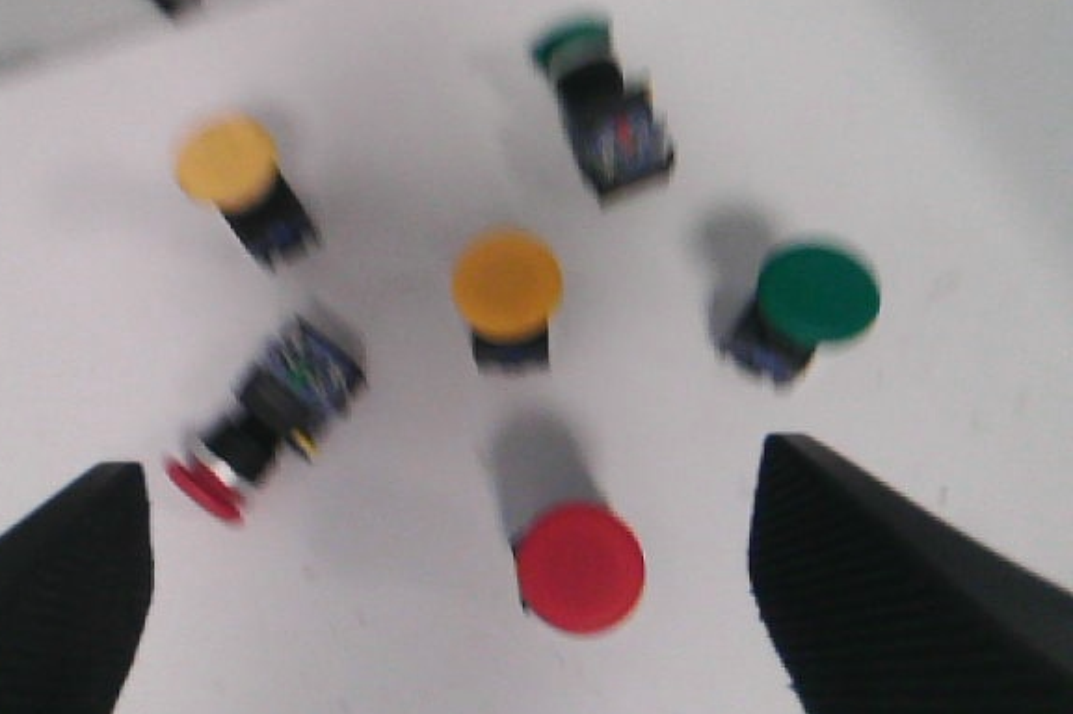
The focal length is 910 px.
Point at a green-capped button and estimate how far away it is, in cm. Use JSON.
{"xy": [819, 294], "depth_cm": 30.4}
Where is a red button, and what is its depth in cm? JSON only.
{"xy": [579, 558], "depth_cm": 28.4}
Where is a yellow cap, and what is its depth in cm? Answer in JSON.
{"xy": [508, 283], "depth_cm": 31.3}
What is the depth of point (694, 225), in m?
0.395
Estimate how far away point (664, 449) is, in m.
0.365
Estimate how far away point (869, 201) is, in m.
0.391
